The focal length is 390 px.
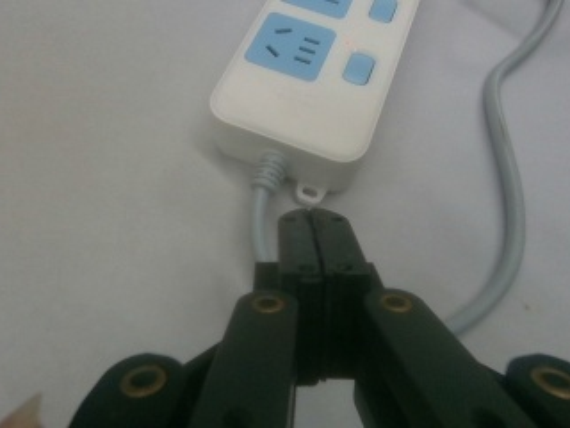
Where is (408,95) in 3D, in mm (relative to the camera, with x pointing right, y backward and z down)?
(66, -207, -63)

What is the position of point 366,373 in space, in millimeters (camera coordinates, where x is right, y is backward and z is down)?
(15, -73, 30)

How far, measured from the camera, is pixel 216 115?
0.521 feet

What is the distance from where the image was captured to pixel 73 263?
15.9 centimetres

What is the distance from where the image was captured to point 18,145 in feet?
0.582

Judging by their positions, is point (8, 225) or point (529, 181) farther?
point (529, 181)

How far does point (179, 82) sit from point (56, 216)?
8.9 cm

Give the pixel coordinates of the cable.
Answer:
(510, 179)

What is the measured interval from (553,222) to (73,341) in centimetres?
21.6

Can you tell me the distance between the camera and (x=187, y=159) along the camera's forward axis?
182mm

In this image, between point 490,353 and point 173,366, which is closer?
point 173,366

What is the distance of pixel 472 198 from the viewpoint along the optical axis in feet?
0.609

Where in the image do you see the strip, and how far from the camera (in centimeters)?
[317,81], 16.9 centimeters

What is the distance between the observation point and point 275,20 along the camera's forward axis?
181 millimetres

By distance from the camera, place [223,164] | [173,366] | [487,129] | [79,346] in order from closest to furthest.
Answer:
[173,366]
[79,346]
[223,164]
[487,129]

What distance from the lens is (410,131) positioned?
19.8 cm

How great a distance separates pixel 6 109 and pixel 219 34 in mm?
115

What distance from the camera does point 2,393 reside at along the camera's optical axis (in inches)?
5.47

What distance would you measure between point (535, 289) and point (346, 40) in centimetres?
14.0
